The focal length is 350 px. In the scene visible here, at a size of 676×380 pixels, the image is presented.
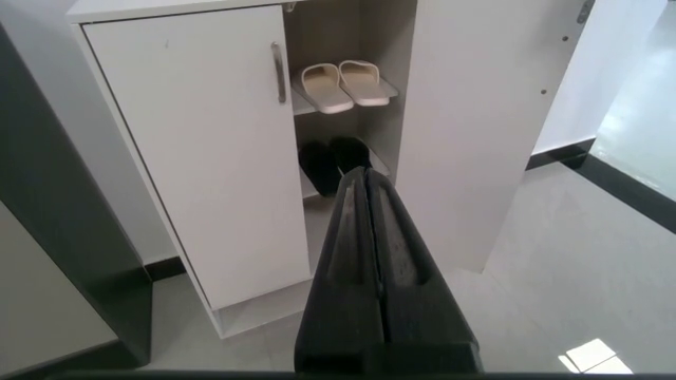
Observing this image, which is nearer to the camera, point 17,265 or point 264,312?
point 17,265

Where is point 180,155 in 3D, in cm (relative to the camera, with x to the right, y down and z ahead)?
(-23.6, -6.0, 52.0)

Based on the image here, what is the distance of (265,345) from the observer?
838mm

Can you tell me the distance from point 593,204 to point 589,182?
129mm

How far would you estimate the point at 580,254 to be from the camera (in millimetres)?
1065

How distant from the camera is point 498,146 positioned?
616 millimetres

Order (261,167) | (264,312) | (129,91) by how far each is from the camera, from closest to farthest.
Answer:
1. (129,91)
2. (261,167)
3. (264,312)

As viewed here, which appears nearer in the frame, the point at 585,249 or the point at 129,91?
the point at 129,91

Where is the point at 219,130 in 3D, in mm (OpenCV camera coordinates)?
(-176, -98, 518)

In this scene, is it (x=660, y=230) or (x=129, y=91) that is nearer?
(x=129, y=91)

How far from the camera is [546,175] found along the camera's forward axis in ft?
4.300

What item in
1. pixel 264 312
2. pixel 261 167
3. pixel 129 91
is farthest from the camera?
pixel 264 312

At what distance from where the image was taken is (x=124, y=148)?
748 mm

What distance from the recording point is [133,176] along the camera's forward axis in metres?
0.791

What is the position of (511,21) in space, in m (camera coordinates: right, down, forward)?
(0.257, -0.255, 0.500)

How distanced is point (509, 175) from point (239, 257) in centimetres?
54.7

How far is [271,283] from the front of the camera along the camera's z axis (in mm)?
785

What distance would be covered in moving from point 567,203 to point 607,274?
0.286 metres

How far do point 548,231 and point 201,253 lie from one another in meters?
1.061

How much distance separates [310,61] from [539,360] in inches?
35.33

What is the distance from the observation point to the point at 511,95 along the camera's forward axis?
0.562 m

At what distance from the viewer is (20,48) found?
23.04 inches

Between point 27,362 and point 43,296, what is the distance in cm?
18.7
